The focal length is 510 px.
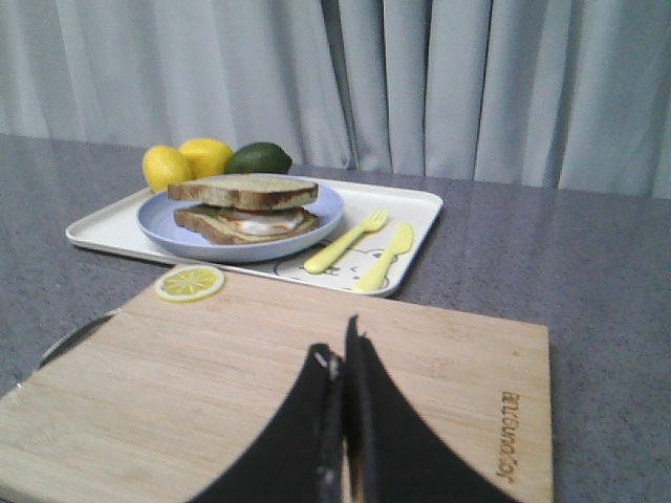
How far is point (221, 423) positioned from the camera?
12.13 inches

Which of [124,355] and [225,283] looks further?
[225,283]

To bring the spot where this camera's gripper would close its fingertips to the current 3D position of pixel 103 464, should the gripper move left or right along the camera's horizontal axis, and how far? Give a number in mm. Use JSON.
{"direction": "left", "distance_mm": 127}

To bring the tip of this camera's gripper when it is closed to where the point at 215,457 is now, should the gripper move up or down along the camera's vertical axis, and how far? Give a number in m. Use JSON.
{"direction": "down", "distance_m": 0.088}

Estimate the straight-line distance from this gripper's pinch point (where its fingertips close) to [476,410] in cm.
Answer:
22.8

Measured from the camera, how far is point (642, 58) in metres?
0.609

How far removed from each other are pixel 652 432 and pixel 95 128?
92.8cm

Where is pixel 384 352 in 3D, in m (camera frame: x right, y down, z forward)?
(0.037, 0.080, 0.366)

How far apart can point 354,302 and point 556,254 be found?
242 millimetres

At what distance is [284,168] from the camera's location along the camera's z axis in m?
0.689

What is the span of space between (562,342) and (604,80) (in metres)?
0.384

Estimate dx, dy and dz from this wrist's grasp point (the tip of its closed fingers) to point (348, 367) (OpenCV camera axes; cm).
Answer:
(0.0, -0.8, -1.8)

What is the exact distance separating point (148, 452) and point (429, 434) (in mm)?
258

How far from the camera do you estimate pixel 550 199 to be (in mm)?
671

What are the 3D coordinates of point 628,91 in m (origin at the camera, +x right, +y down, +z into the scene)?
(0.358, -0.179, 0.630)

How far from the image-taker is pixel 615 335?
411 mm

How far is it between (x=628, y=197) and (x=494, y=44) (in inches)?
10.34

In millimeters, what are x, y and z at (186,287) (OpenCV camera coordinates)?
(-125, 41, 441)

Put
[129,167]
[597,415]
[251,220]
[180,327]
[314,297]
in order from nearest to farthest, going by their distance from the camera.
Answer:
[597,415]
[180,327]
[314,297]
[251,220]
[129,167]

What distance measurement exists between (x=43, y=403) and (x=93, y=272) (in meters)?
0.202

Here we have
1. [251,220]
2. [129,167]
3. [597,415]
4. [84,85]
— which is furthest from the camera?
[84,85]

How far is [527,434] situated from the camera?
0.979 feet

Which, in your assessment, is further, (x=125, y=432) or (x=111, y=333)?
(x=111, y=333)

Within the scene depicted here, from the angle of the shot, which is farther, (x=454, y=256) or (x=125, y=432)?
(x=454, y=256)

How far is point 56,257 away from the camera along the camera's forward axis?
0.535 meters

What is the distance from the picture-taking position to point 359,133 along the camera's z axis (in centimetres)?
76.5

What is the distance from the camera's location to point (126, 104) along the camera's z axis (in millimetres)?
890
